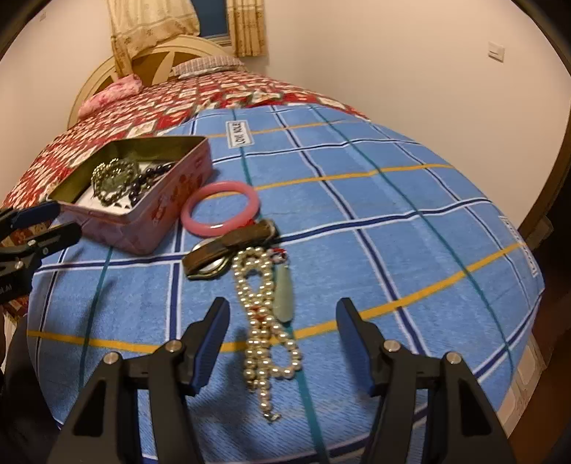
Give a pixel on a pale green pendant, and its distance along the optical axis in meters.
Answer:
[283, 292], 0.146 meters

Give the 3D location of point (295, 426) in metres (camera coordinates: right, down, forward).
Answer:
(0.006, 0.098, 0.082)

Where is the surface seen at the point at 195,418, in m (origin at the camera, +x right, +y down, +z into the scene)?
(-0.049, 0.100, 0.083)

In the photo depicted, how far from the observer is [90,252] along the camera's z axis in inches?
6.53

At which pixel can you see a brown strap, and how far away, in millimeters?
(221, 252), 158 millimeters

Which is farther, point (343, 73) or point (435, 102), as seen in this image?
point (343, 73)

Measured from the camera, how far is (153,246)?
0.174 metres

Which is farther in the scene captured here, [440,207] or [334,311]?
[440,207]

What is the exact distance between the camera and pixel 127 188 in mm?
238

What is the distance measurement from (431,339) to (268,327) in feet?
0.361

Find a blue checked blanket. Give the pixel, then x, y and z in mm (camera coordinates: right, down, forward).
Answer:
(360, 222), at (67, -9, 193)

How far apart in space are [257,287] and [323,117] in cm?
34.4

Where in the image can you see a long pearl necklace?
(265, 325)

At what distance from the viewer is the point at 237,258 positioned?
160mm

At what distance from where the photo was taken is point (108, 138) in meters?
0.429

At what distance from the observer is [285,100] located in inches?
19.79

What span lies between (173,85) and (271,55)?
1235 mm

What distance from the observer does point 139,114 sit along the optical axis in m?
0.612

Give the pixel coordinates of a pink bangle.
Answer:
(220, 208)

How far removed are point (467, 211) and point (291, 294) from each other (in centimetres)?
22.6

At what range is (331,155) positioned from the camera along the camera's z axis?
0.922 ft

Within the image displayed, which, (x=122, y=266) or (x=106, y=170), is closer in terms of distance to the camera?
(x=122, y=266)
